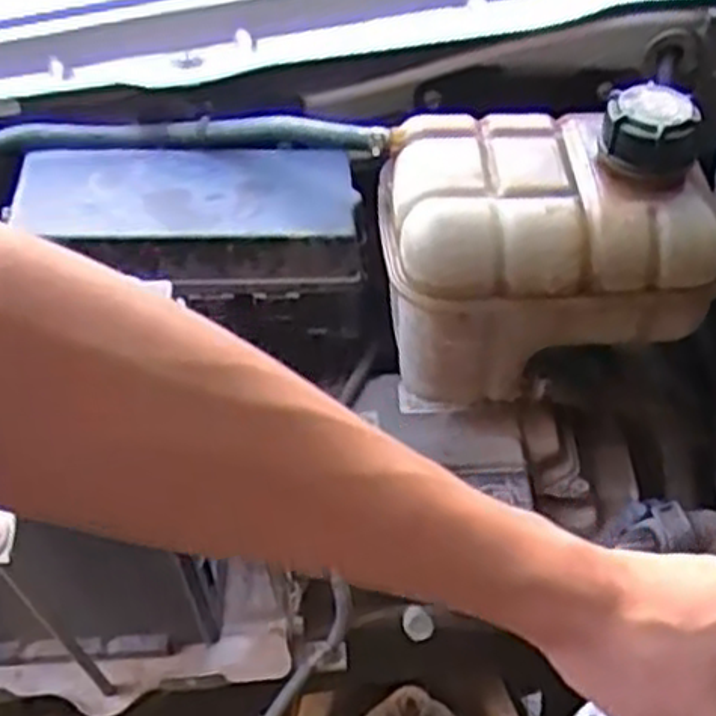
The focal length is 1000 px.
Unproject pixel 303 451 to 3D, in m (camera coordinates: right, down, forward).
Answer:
(-0.017, 0.029, 0.310)

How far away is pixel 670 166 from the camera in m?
0.56

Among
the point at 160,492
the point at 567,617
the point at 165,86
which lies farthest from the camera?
the point at 165,86

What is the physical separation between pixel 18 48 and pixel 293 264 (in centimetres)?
22.6

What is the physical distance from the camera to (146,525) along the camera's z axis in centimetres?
31.7

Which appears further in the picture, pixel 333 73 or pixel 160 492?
pixel 333 73

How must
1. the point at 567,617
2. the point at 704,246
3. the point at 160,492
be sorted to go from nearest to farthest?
the point at 160,492
the point at 567,617
the point at 704,246

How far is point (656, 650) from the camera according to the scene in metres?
0.34

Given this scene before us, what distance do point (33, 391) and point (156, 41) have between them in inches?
18.21

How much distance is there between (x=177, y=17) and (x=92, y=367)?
44.1 cm

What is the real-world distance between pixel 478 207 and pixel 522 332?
77 millimetres

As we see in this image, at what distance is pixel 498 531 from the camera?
33.4 centimetres

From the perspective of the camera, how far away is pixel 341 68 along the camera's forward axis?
0.65 meters

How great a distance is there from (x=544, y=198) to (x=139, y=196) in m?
0.24

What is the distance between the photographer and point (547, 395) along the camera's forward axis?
65.2 centimetres

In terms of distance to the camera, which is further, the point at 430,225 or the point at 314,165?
the point at 314,165

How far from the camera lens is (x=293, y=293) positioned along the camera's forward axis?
63.6cm

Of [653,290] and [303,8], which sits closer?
[653,290]

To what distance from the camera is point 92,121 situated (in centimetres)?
65.5

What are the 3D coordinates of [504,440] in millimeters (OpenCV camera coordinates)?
(95, 54, 643)

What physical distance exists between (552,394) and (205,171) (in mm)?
264

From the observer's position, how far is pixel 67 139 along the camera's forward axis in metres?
0.66

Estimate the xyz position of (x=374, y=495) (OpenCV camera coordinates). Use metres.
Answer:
(0.005, 0.044, 0.321)
